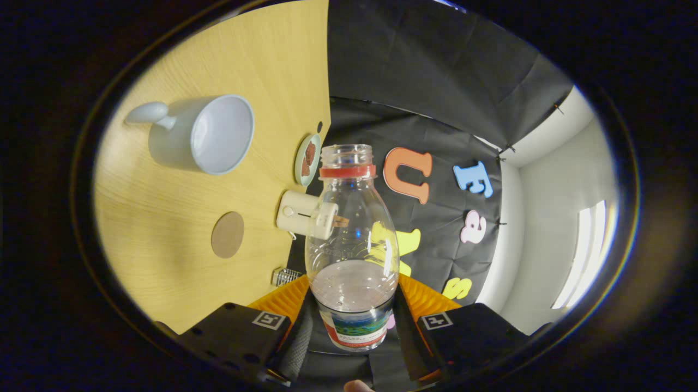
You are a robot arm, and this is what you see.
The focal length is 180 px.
The distance between the camera and the cream toaster-like box at 300,213 comes out to 49.4cm.
The distance between the camera and the surface at 248,243 comes out to 40.9cm.
The distance between the camera and the round brown coaster at 227,234 comes out to 30.7cm.
The distance between the camera and the bottle at 351,239 comes out to 9.6cm.
The distance between the camera and the surface at 372,107 comes out to 94.1cm.
The distance between the camera and the surface at 417,114 comes out to 96.9cm.
Between the surface at 437,318 and the surface at 410,237, the greater distance from the camera belongs to the surface at 410,237.
Looking through the camera, the surface at 226,100 is about 10.3cm away.
